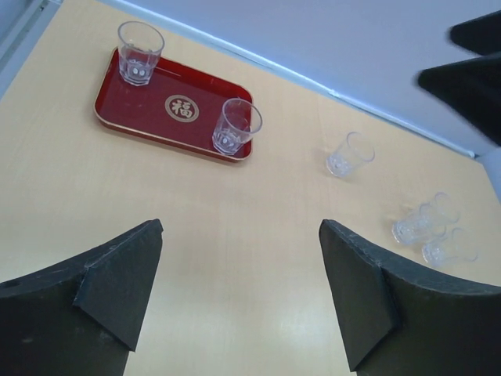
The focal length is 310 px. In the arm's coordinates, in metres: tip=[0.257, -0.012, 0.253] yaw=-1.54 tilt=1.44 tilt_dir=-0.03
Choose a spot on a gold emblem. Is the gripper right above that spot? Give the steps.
Gold emblem: at (182, 109)
Going straight down, the gripper lands at: (155, 311)
Offset right in the image ≈ -0.007 m (as if seen from straight overhead; perspective puts the point's pixel right of the landing spot)
Offset up in the image ≈ 0.309 m
Image right, in the arm's axes = (cos(yaw), sin(yaw)) = (cos(-1.54), sin(-1.54)) = (0.031, -1.000)
Image up, in the arm's axes = (-sin(yaw), cos(yaw)) = (1.000, 0.031)
Move = offset right · image right + offset up · image up = -0.007 · (0.031, -1.000) + 0.309 · (1.000, 0.031) = (0.309, 0.017) m
Target = tip + move = (0.257, -0.012) + (0.309, 0.017) = (0.566, 0.005) m
Length of the move = √(0.309² + 0.017²) = 0.309 m
Lined up (within 0.02 m)? 0.309 ≥ 0.02, so no
